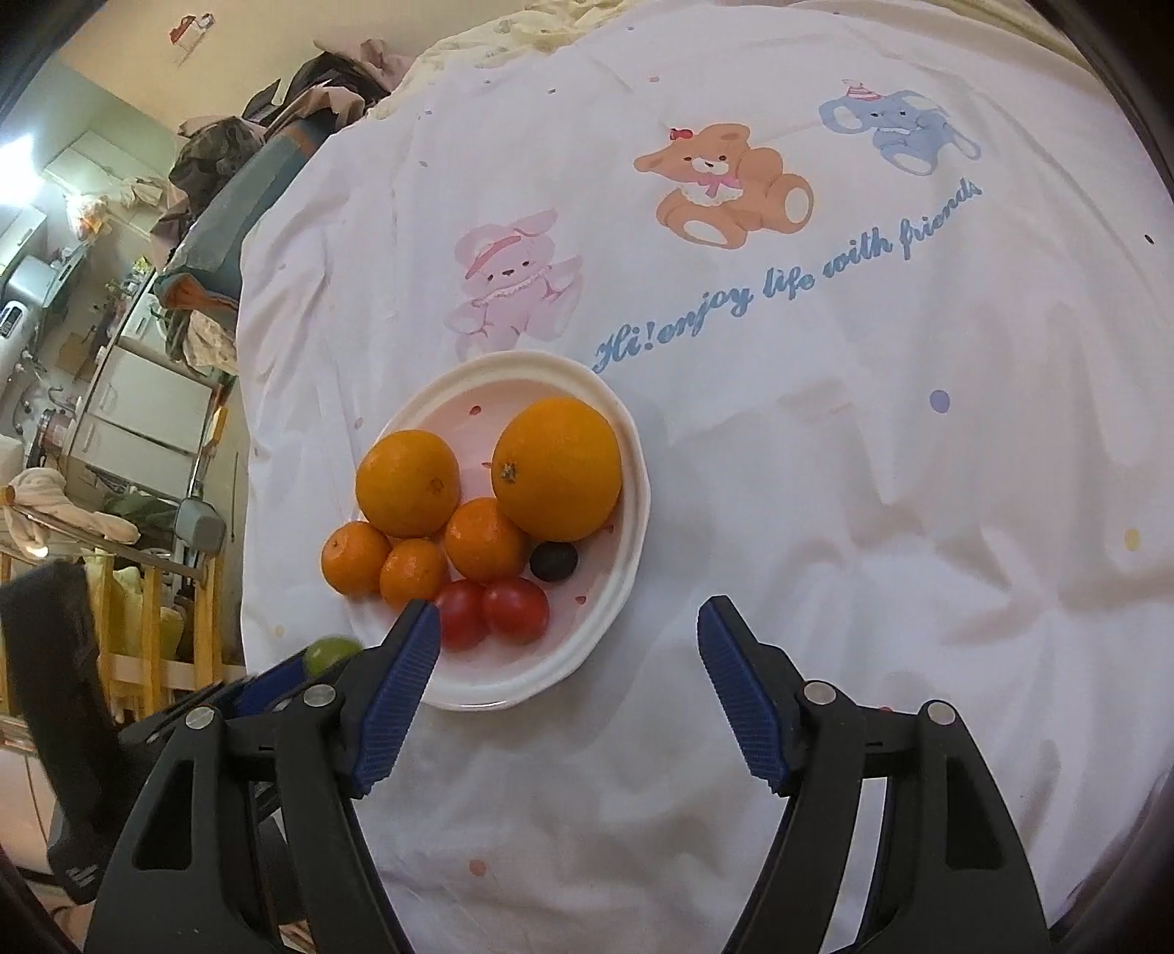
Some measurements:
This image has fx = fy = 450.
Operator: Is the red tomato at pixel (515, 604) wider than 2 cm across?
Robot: Yes
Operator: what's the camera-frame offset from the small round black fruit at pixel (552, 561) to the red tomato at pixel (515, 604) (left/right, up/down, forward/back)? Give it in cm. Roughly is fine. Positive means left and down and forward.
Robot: 2, 2, -1
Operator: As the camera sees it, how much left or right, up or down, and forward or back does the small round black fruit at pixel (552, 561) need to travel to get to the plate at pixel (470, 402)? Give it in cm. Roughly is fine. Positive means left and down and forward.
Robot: 5, -9, 6
